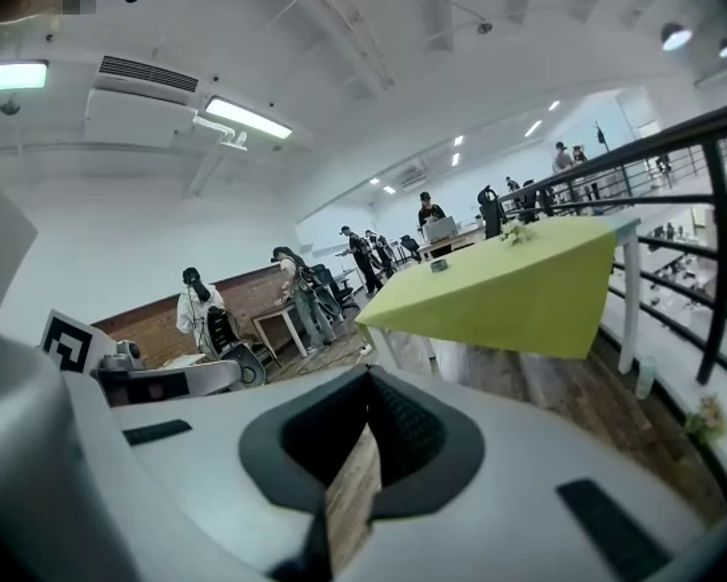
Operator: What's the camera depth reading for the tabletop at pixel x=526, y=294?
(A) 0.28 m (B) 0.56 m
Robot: B
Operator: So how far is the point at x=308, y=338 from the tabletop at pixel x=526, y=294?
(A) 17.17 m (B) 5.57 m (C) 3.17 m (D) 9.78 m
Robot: C
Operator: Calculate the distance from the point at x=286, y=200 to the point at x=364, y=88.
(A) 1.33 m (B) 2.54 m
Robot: B
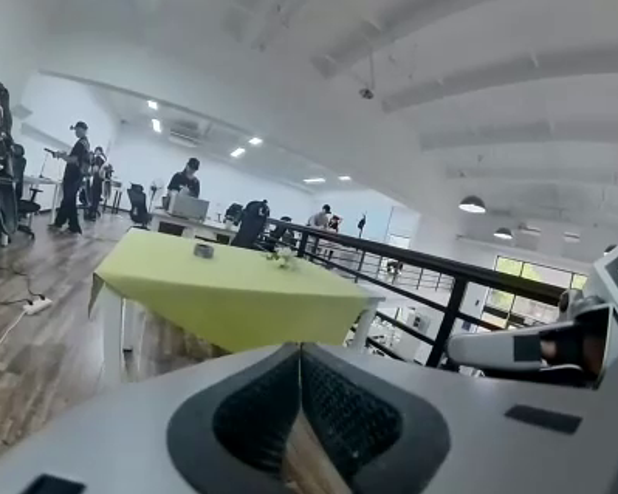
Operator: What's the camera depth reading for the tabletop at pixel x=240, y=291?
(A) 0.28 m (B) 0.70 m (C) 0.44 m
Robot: B
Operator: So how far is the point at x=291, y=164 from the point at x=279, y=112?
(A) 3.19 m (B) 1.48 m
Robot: A
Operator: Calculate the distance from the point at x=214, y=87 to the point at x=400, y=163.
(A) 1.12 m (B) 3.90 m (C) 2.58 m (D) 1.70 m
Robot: B
